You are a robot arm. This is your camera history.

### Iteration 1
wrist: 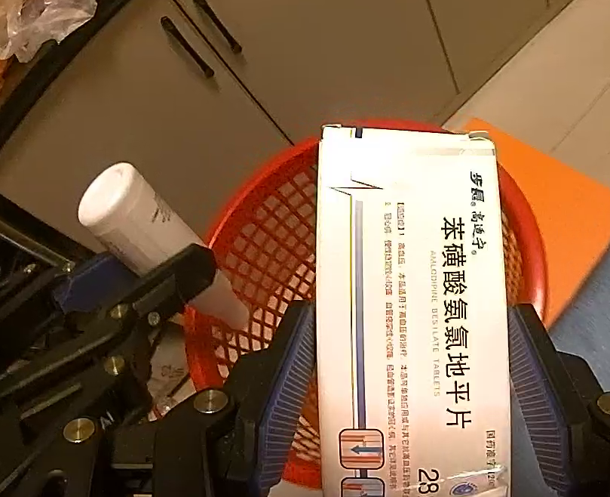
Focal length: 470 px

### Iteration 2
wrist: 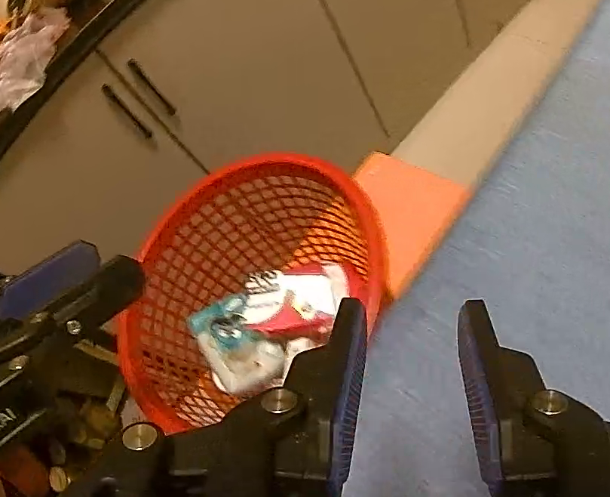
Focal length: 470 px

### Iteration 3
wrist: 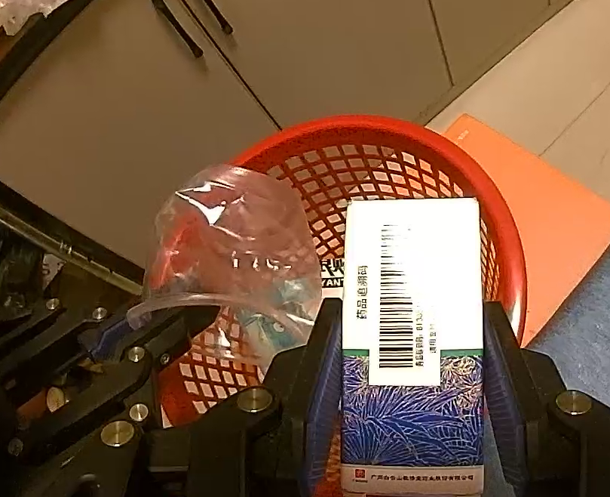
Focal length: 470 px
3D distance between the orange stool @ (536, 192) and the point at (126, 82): 57.0 cm
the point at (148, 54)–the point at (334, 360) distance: 63.2 cm
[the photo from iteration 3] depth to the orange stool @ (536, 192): 37.1 cm
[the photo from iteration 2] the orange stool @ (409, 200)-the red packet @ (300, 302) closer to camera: the red packet
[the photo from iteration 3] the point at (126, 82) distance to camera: 62.0 cm
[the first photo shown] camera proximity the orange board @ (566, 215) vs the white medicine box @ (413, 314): the white medicine box
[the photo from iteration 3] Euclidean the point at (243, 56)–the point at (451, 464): 70.7 cm
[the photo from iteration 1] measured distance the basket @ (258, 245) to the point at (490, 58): 98.7 cm
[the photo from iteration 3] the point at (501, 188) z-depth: 38.7 cm
